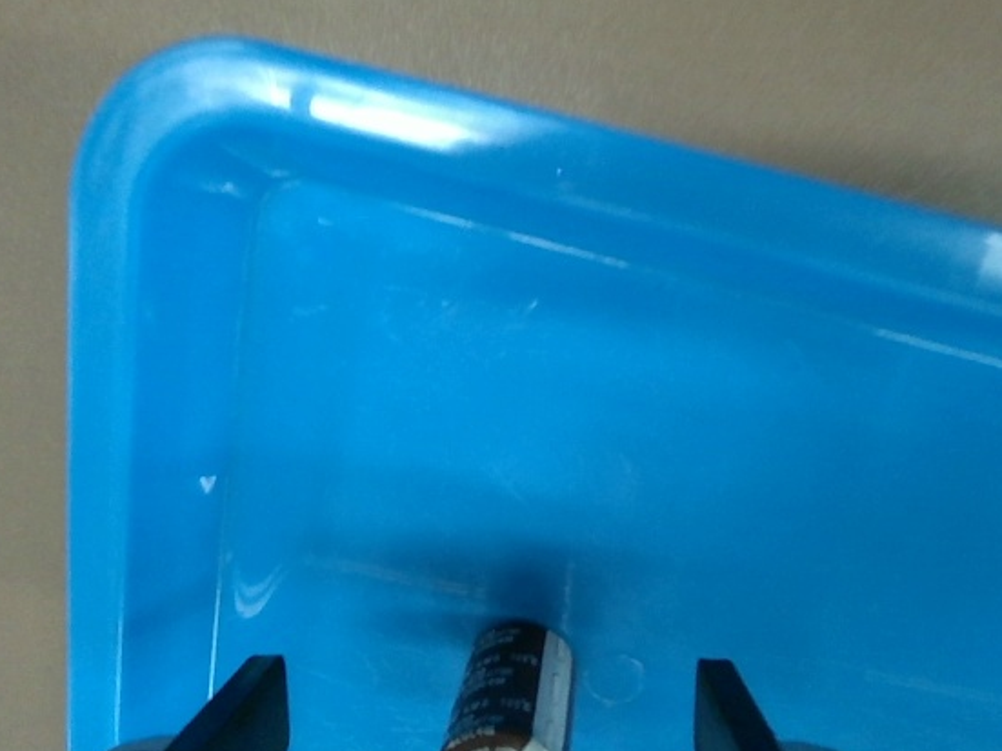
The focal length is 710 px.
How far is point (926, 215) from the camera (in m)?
0.122
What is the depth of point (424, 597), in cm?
18.8
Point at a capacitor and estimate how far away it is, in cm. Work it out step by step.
Position in the image: (513, 726)
Edges: (450, 720), (570, 731)
Size in pixels = sqrt((570 - 450)**2 + (731 - 720)**2) = 121 px
Real size ~ 2.8 cm
Depth = focal length * real size / size in pixels = 710 * 2.8 / 121 = 16.4 cm
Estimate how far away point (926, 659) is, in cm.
17.9
